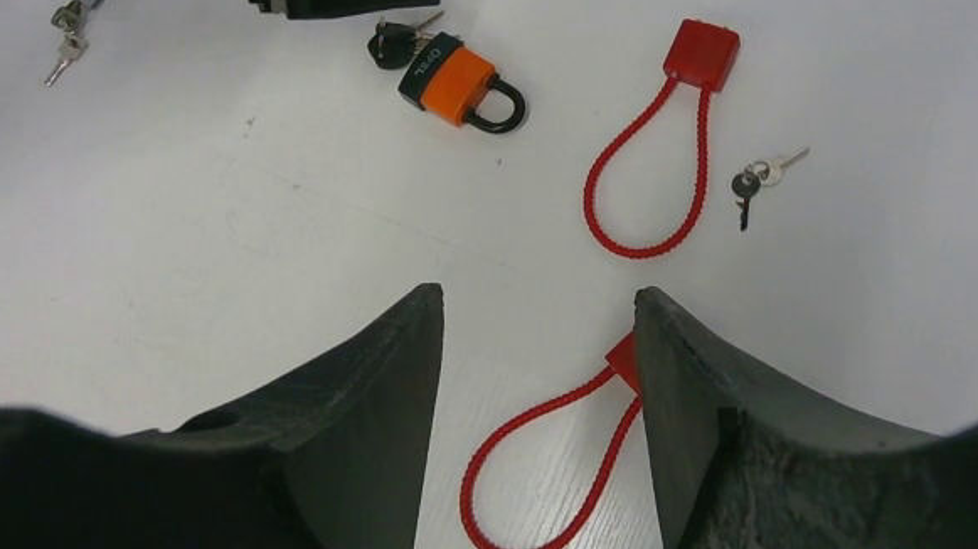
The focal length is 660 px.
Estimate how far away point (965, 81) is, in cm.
34.5
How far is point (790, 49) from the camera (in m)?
0.369
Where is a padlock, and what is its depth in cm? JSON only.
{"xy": [446, 81], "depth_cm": 38.2}
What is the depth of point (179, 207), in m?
0.416
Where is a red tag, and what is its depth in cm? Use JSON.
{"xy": [706, 51], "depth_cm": 35.8}
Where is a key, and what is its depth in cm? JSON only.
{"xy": [73, 44], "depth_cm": 47.3}
